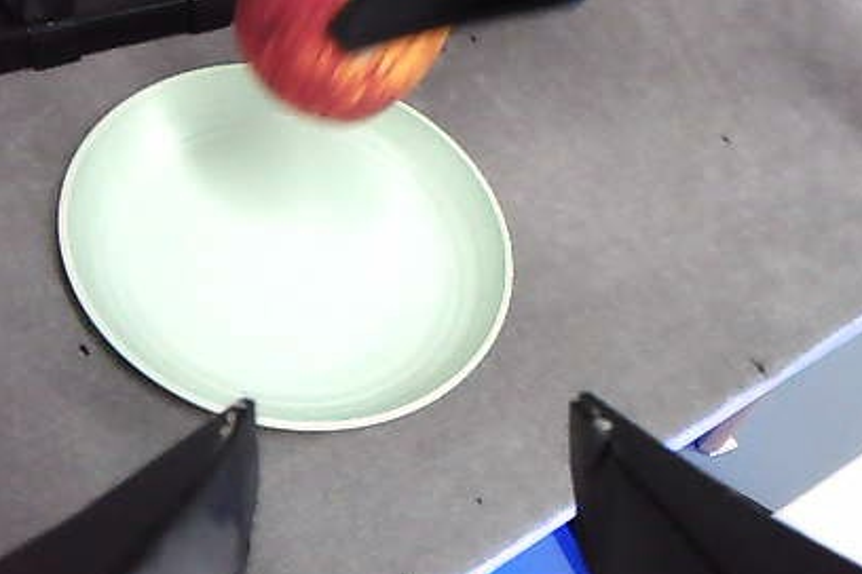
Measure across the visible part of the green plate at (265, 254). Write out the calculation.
Real span: about 19.6 cm
Opposite edges: (61, 199), (505, 305)
Span in the image = sqrt((505 - 61)^2 + (305 - 199)^2) = 456 px
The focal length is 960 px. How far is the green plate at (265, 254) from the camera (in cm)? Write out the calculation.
Depth = focal length * real span / span in the image = 960 * 19.6 / 456 = 41.3 cm
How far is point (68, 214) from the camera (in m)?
0.397
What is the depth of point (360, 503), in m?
0.380
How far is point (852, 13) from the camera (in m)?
0.699
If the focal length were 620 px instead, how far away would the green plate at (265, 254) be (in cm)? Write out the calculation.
Depth = focal length * real span / span in the image = 620 * 19.6 / 456 = 26.6 cm
